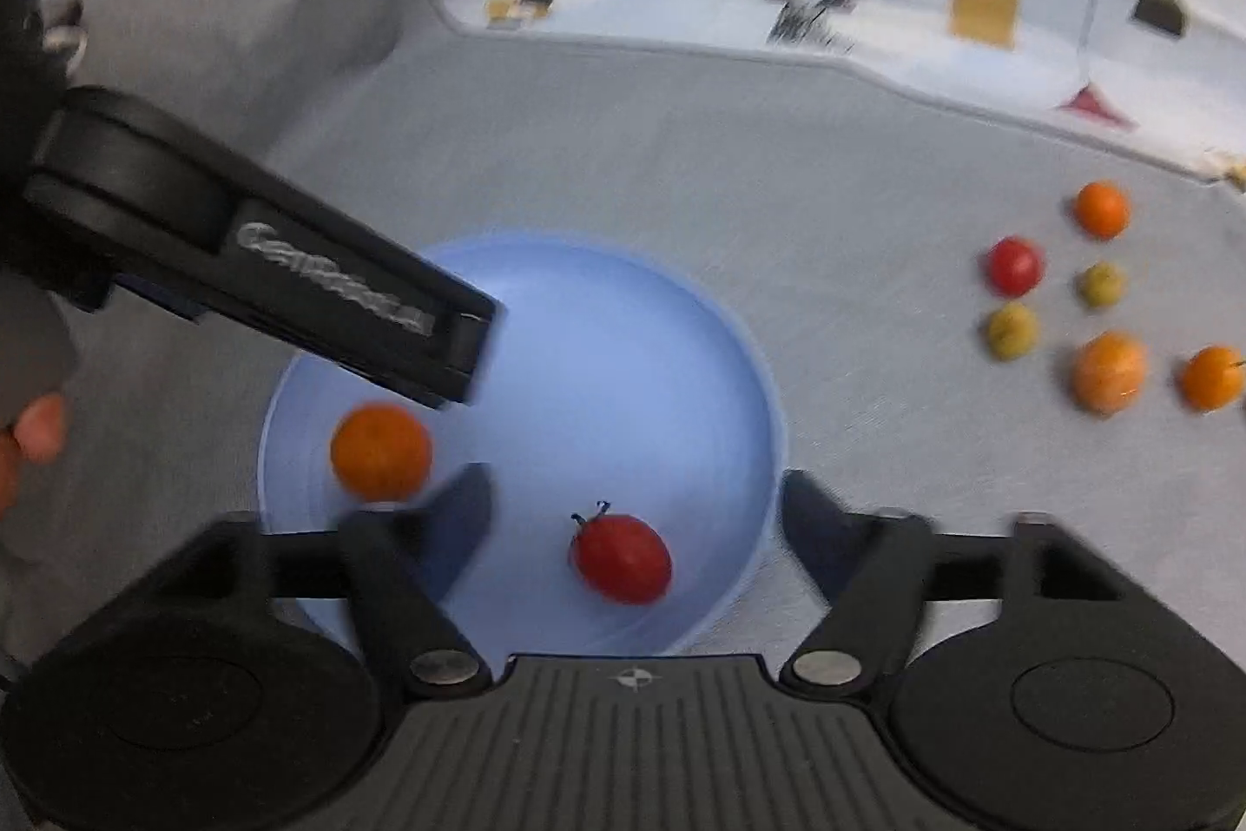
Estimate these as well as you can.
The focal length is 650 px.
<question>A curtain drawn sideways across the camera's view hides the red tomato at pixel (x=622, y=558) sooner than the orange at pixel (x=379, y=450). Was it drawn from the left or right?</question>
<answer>Right</answer>
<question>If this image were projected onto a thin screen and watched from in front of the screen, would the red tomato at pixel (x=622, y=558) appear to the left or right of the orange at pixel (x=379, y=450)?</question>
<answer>Right</answer>
